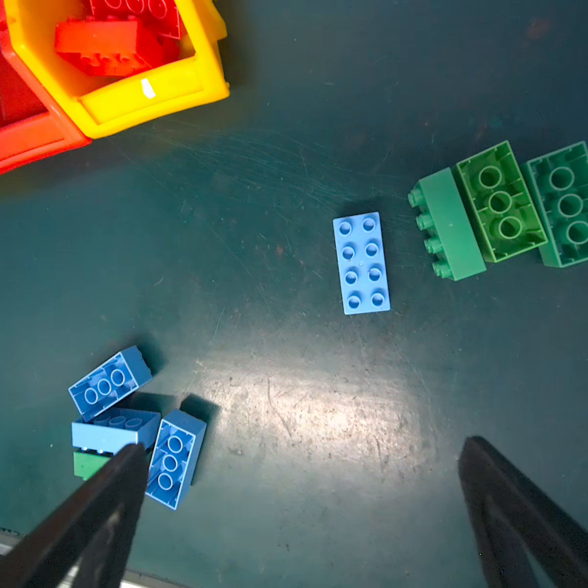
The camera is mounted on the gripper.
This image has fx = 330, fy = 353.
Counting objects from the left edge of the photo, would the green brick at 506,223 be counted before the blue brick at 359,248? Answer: No
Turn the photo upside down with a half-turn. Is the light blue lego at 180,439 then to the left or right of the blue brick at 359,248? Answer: Right
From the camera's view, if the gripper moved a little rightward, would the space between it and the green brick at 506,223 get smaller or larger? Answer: Smaller
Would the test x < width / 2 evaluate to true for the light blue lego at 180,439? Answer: Yes
